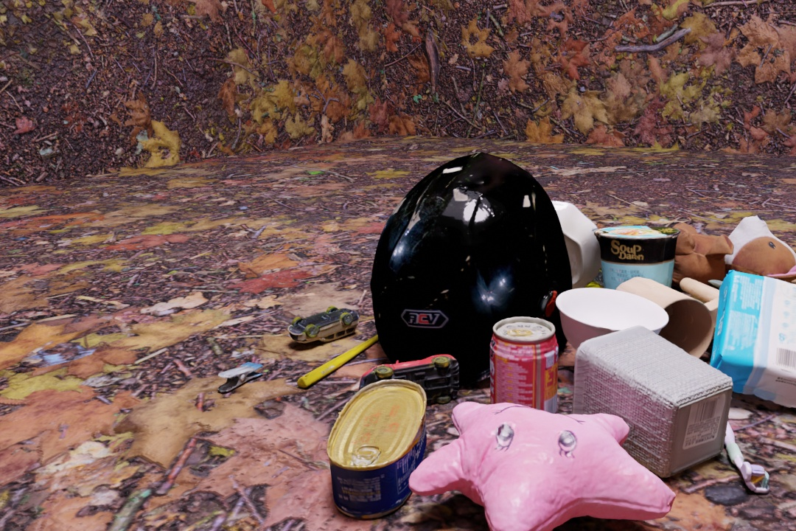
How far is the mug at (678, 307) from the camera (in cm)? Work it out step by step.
Edge pixels: (616, 288), (717, 305)
Physical size ≈ 12.2 cm
Size in pixels = √((717 - 616)² + (305 - 288)²) = 102 px
Focal length ≈ 680 px
Depth = focal length · physical size / size in pixels = 680 · 12.2 / 102 = 81.3 cm
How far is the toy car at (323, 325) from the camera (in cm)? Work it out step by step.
Edge pixels: (290, 336), (358, 315)
Physical size ≈ 9.1 cm
Size in pixels = √((358 - 290)² + (336 - 315)²) = 71 px
Depth = focal length · physical size / size in pixels = 680 · 9.1 / 71 = 87.2 cm
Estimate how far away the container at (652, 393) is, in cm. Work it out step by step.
Edge pixels: (575, 358), (724, 446)
Physical size ≈ 15.6 cm
Size in pixels = √((724 - 575)² + (446 - 358)²) = 173 px
Depth = focal length · physical size / size in pixels = 680 · 15.6 / 173 = 61.3 cm
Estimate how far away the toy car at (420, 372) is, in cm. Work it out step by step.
Edge pixels: (359, 379), (459, 378)
Physical size ≈ 10.2 cm
Size in pixels = √((459 - 359)² + (379 - 378)²) = 100 px
Depth = focal length · physical size / size in pixels = 680 · 10.2 / 100 = 69.4 cm
